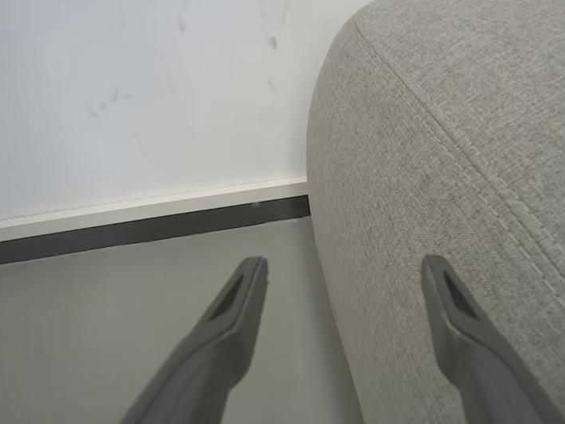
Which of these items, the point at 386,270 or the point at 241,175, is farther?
the point at 241,175

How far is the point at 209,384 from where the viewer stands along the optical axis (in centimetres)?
7.8

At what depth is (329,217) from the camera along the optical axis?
257 mm

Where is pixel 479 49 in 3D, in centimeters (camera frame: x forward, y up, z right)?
(16.5, 7.3, 8.7)

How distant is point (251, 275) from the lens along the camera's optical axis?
104 mm

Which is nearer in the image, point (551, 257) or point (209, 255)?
point (551, 257)

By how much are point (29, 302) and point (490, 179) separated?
1.864ft

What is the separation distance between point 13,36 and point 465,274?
1.538ft

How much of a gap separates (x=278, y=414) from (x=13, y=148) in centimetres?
41.3

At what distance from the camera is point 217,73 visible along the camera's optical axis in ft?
1.486

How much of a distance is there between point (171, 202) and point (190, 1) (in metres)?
0.234

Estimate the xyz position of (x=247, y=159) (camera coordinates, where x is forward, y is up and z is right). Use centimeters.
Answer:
(52.0, 6.5, -4.3)

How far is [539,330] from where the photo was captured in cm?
9.1

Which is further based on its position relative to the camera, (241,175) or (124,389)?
(241,175)

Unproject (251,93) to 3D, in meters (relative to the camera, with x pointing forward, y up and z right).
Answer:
(0.467, 0.134, -0.032)

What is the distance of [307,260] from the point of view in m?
0.523

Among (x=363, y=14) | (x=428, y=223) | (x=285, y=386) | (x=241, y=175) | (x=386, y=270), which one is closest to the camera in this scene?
(x=428, y=223)

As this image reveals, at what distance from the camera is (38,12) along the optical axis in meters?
0.409

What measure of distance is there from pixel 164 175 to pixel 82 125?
0.098m

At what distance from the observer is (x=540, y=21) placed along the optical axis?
16.6 centimetres

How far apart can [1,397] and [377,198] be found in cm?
46.9

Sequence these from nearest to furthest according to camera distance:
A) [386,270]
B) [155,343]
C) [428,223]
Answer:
[428,223], [386,270], [155,343]

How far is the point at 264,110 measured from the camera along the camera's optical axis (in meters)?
0.481
